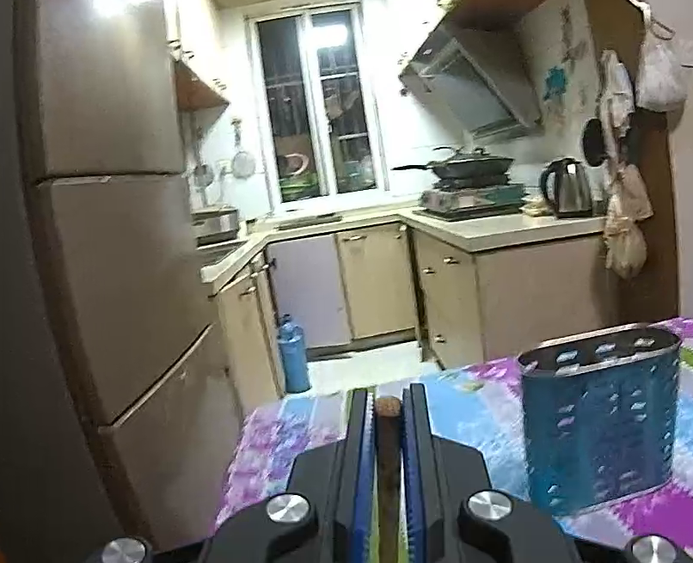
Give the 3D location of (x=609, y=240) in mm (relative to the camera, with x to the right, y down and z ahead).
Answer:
(818, -130, 1507)

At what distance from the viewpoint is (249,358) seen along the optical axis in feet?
6.30

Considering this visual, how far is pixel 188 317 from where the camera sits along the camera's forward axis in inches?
42.04

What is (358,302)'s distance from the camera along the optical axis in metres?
3.12

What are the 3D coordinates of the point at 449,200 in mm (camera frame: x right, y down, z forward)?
(431, -342, 2186)

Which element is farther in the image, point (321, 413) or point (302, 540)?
point (321, 413)

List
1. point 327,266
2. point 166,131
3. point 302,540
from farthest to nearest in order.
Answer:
point 327,266 > point 166,131 > point 302,540

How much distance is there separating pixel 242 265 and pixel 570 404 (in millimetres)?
1902

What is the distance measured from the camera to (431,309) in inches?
101.49

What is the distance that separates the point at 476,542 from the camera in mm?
74

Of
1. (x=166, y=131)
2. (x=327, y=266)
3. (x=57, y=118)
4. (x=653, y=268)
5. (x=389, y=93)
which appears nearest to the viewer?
(x=57, y=118)

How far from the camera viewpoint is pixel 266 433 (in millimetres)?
699

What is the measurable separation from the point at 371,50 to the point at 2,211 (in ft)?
10.43

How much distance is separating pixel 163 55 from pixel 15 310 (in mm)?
678

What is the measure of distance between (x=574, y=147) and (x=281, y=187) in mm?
2136

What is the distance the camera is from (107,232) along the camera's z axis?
765 mm

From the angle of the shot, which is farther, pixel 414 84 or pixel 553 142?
pixel 414 84

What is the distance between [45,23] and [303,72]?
3014 mm

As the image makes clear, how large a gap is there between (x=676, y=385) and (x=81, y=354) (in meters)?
0.70

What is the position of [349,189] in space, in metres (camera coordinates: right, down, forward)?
(0.017, -0.629, 3.592)

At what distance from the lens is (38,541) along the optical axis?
0.72 metres

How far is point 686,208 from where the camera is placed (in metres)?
1.33

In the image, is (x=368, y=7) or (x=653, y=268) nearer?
(x=653, y=268)
